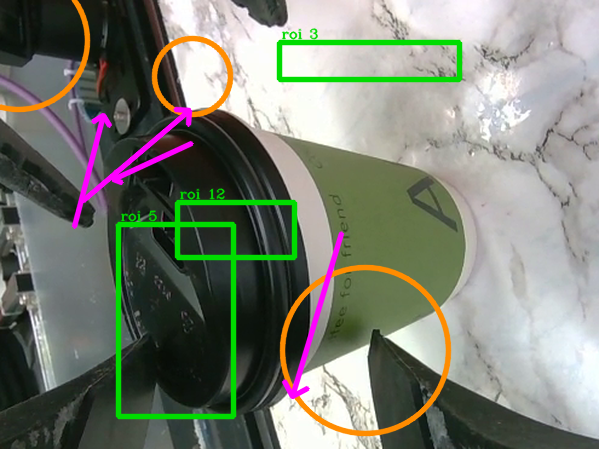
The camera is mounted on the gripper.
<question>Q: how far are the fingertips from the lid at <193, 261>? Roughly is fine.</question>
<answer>49 mm</answer>
